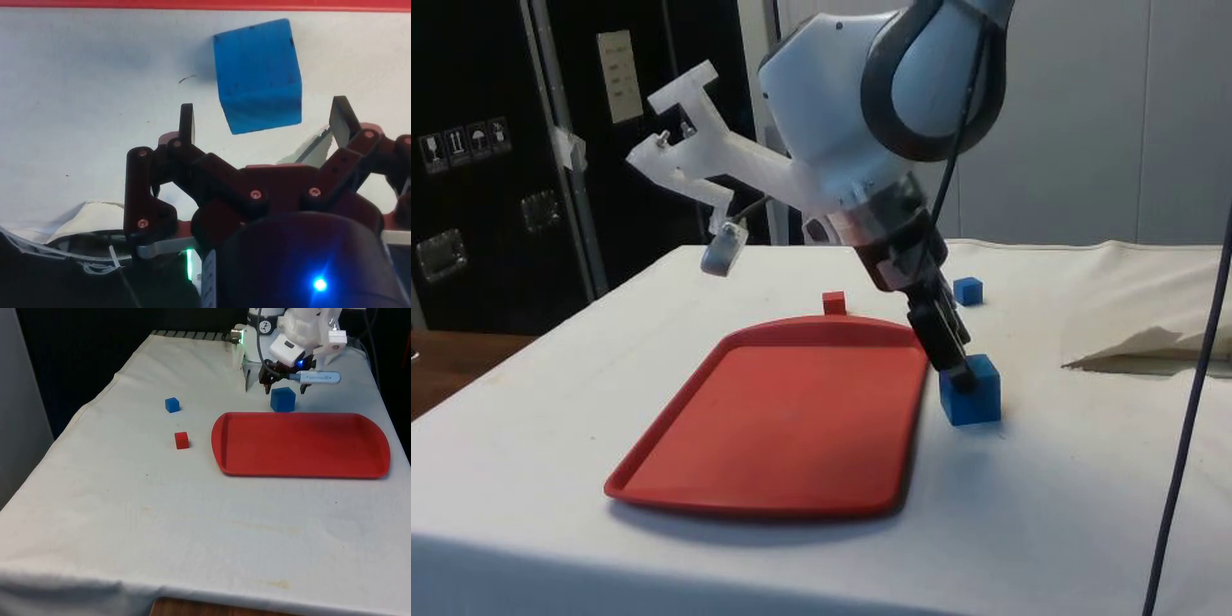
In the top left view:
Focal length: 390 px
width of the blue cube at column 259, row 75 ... 1.9 inches
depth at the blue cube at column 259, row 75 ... 9.3 inches
